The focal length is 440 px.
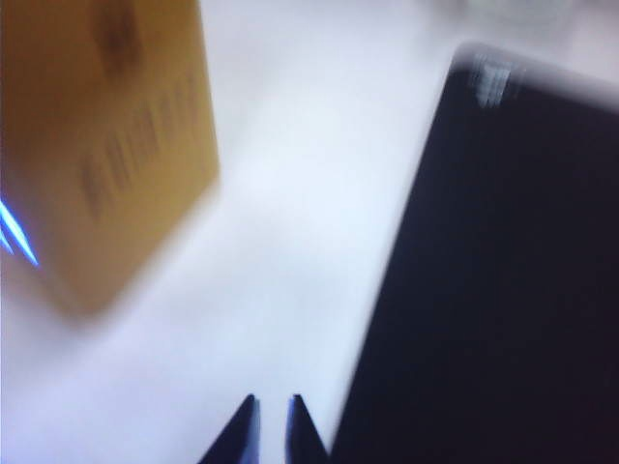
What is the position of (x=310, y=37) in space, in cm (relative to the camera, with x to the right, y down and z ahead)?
(-0.3, -12.0, 27.3)

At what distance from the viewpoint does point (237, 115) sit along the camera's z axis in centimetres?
22.5

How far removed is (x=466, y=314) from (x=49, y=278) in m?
0.140

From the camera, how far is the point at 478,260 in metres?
0.180

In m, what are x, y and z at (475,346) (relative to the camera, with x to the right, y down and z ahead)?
(0.057, 0.041, 0.158)

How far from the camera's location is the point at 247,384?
0.146 meters

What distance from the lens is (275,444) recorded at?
13.6 centimetres

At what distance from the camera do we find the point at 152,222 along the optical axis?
15.8 centimetres

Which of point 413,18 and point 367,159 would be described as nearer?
point 367,159

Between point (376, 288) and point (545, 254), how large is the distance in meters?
0.074

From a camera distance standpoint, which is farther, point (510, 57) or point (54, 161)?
point (510, 57)

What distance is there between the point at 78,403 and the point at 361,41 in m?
0.243

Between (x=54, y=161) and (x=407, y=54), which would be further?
(x=407, y=54)

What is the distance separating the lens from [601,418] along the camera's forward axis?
0.146 metres

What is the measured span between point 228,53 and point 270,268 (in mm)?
147

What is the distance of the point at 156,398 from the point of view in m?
0.141

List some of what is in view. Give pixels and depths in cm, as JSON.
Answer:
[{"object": "black mat", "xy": [503, 291], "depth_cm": 17.2}]

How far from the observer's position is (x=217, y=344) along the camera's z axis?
0.153 metres
